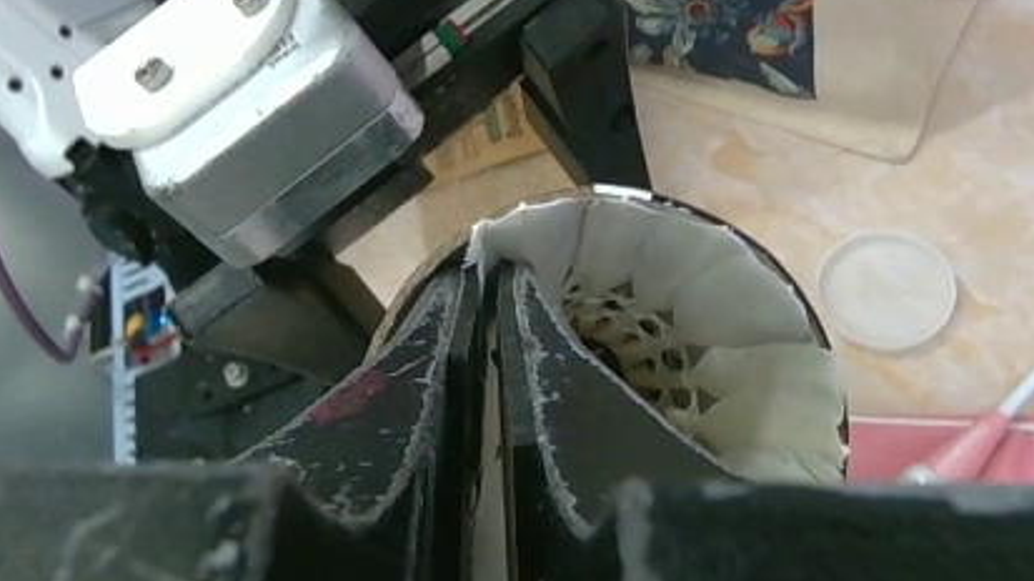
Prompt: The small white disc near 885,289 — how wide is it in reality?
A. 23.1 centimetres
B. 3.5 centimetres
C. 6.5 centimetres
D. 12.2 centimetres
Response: C

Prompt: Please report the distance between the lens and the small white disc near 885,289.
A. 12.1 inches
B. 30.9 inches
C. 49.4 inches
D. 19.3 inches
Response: D

